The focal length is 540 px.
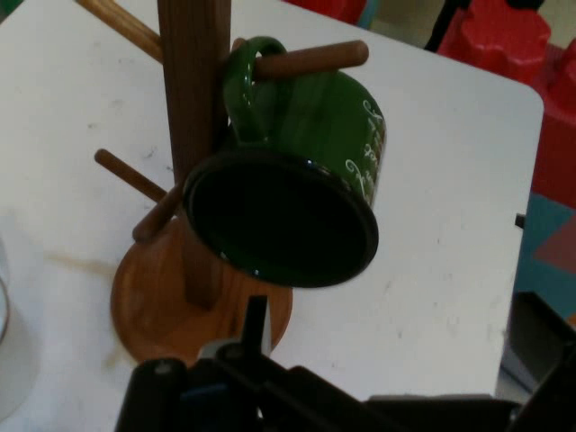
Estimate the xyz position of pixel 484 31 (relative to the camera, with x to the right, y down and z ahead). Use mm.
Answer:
(268, -251, 751)

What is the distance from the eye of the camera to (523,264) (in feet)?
3.36

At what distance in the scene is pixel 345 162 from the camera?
0.23 m

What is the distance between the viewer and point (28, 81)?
1.876 feet

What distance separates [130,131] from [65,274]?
16.3 centimetres

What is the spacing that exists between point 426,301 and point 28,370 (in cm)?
32.8

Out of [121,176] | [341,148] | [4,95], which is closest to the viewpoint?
[341,148]

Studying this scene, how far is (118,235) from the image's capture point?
48.9 cm

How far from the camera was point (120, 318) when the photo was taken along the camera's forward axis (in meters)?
0.44

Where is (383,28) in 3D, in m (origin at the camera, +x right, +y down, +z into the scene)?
(0.251, -0.494, 1.444)

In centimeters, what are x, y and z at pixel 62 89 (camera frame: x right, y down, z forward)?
(-23.5, -13.1, 57.1)

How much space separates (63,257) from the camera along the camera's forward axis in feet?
1.55

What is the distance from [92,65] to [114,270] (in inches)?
9.89

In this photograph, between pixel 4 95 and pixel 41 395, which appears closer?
pixel 41 395

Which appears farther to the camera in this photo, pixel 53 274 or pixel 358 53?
pixel 53 274

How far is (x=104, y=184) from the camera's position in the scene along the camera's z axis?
20.32 inches

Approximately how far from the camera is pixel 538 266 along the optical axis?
101.4 centimetres

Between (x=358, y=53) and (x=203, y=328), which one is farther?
(x=203, y=328)

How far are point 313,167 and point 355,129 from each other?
35 mm

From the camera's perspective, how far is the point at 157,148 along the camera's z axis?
0.55 m

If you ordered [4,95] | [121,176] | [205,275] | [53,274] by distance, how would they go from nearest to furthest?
[121,176] → [205,275] → [53,274] → [4,95]

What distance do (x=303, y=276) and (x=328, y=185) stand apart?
64 mm

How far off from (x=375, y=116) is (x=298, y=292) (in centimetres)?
24.9
